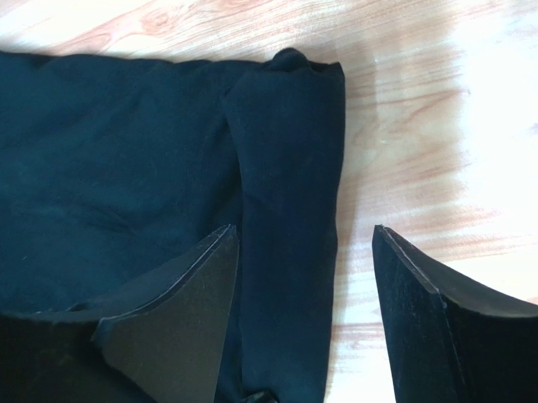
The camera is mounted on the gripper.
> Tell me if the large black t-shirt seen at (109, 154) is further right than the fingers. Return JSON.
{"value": false}
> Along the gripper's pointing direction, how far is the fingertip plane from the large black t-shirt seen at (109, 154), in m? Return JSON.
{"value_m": 0.078}
